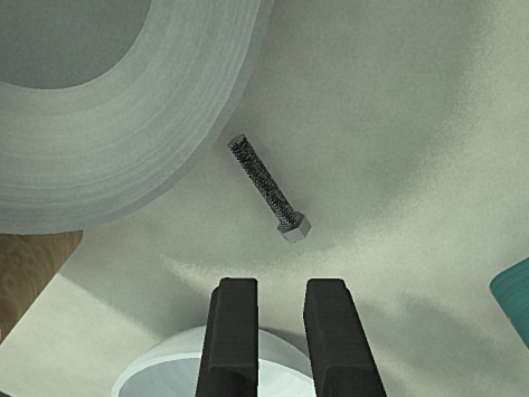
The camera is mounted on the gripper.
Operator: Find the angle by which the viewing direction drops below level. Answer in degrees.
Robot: about 57 degrees
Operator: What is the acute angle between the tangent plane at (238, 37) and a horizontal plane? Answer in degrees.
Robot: about 63 degrees
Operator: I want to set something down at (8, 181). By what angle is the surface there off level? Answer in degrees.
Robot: about 53 degrees
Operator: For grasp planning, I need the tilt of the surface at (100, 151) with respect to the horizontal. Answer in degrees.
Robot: about 43 degrees
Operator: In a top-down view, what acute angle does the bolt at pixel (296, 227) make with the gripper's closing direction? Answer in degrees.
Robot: about 57 degrees
